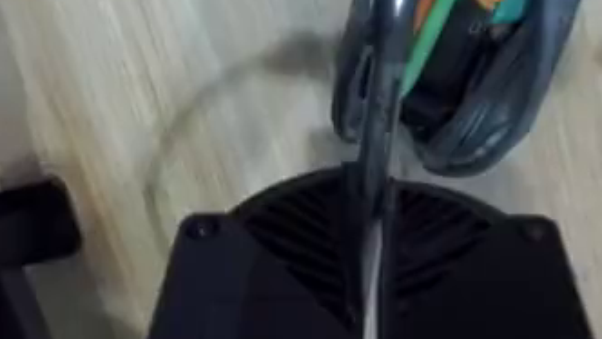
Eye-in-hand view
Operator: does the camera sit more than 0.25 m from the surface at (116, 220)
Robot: yes
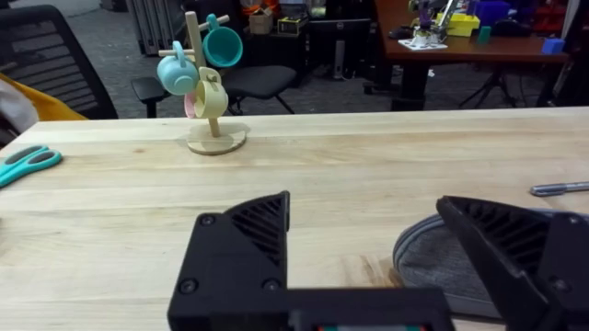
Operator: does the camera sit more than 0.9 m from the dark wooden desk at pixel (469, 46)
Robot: yes
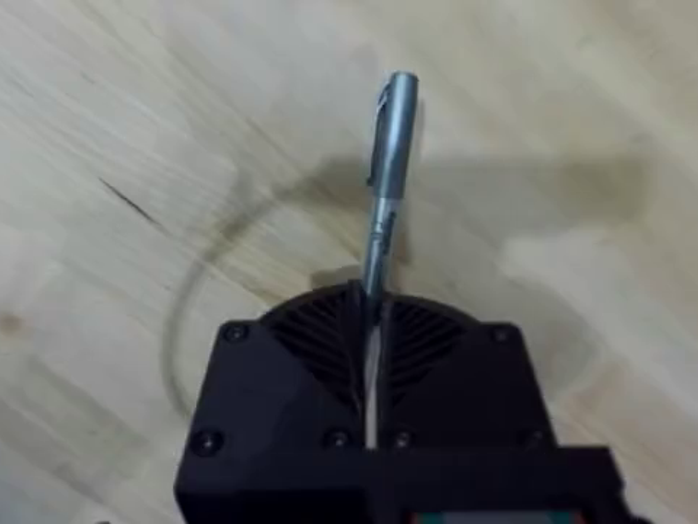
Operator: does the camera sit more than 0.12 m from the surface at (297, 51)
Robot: yes
